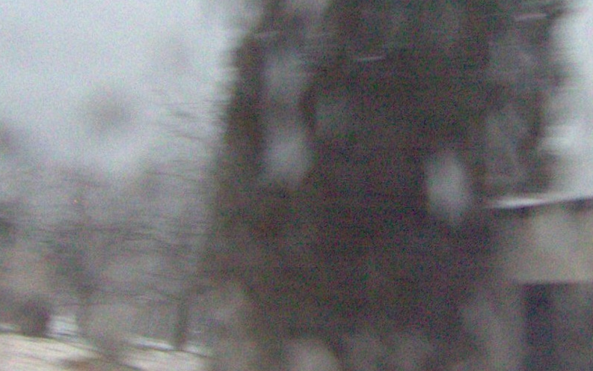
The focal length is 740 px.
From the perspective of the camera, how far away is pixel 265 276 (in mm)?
8633

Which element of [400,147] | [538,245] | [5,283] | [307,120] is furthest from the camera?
[5,283]

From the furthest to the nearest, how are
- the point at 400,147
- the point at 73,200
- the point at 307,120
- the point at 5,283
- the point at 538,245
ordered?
1. the point at 73,200
2. the point at 5,283
3. the point at 538,245
4. the point at 307,120
5. the point at 400,147

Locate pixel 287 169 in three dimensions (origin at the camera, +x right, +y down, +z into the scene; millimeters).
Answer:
(-86, -169, 8588)

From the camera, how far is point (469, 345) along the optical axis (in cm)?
958

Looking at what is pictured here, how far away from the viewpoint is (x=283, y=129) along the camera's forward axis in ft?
28.6

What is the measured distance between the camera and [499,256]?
10169 mm

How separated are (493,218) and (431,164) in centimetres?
134

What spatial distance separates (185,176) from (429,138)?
8.60 meters

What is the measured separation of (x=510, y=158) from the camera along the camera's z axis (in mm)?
9112

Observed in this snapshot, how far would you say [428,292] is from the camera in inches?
361

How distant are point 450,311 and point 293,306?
2506 millimetres

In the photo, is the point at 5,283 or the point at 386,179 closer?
the point at 386,179

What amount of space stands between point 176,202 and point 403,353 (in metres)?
7.89

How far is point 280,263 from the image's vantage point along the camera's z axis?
8.67 meters

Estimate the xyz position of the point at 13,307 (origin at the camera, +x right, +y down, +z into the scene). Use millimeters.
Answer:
(-5265, 2236, 14481)

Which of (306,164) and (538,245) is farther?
(538,245)

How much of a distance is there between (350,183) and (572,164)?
11.3ft

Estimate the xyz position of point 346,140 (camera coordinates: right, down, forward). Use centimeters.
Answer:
(59, -49, 855)

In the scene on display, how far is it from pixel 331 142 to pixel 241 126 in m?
1.10

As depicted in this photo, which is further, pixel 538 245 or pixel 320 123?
pixel 538 245

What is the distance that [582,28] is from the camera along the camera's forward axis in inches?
47.4

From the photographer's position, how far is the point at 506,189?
9125 millimetres
